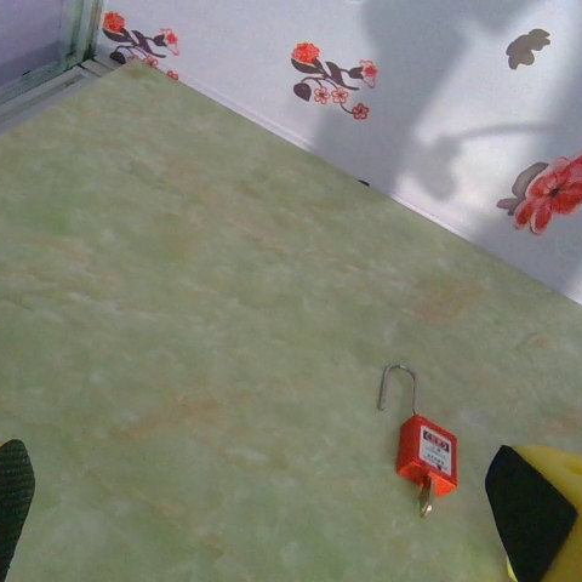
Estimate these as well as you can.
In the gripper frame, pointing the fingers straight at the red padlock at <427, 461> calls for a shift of 0.12 m right and 0.20 m down.
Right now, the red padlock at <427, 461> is 0.29 m from the gripper tips.
